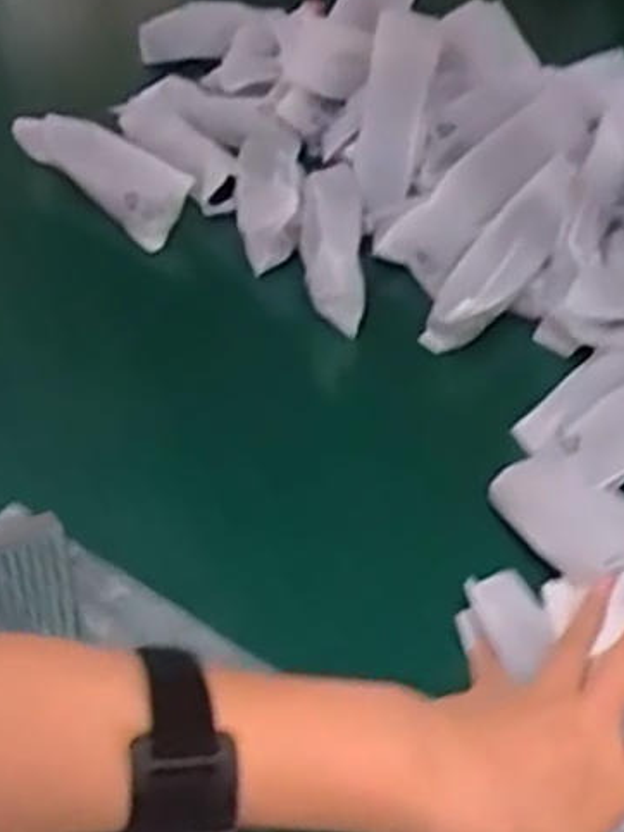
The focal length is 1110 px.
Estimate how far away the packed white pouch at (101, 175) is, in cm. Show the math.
Edge pixels: (12, 124), (178, 219)
Actual size ≈ 13.5 cm
Apparent size = sqrt((178 - 12)^2 + (219 - 124)^2) = 191 px
Distance from the camera = focal length * actual size / apparent size = 1110 * 13.5 / 191 = 78.5 cm
